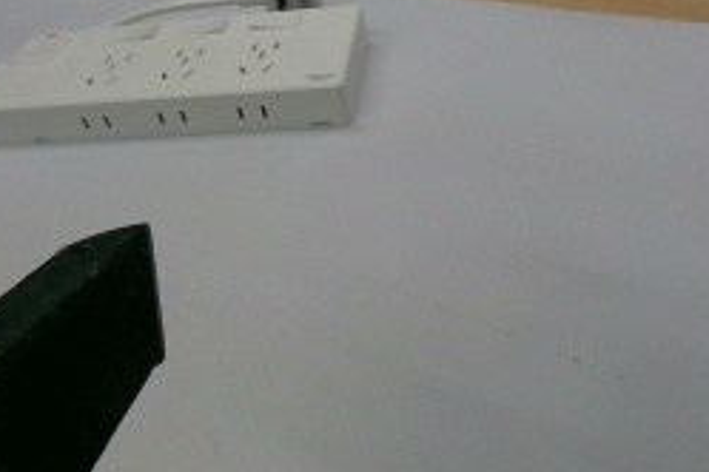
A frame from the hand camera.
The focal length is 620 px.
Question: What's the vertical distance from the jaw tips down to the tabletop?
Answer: About 3.8 inches

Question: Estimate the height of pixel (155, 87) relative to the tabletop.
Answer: About 0.9 inches

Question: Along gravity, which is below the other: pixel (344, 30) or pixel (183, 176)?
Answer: Pixel (183, 176)

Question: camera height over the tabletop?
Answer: About 7.0 inches

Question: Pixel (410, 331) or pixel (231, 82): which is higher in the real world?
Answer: Pixel (231, 82)

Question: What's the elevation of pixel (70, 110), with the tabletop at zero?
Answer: About 0.8 inches

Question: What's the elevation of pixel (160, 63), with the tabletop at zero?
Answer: About 1.0 inches

